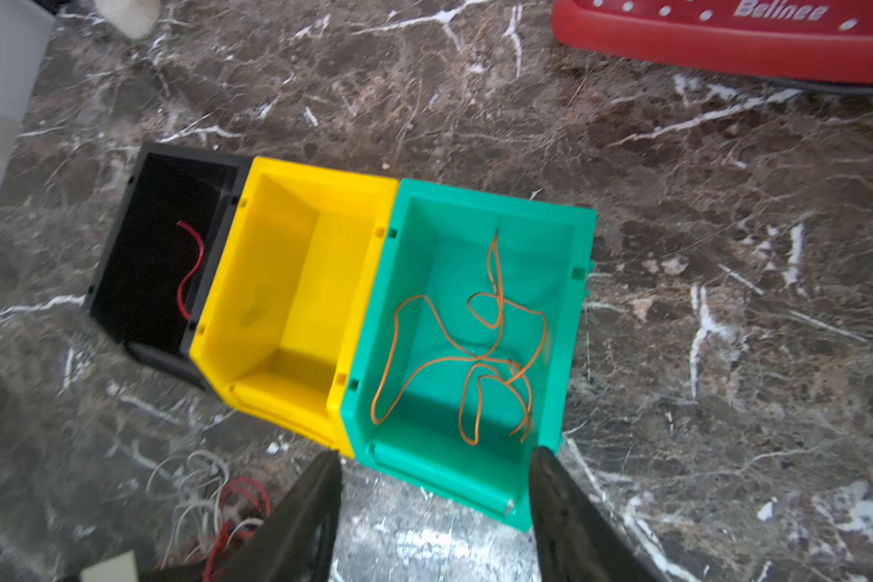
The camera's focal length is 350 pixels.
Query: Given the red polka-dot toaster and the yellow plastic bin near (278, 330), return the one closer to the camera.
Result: the red polka-dot toaster
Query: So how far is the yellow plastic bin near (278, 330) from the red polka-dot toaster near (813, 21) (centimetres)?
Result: 42.1 cm
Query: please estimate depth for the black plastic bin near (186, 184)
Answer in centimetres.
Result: 32.8 cm
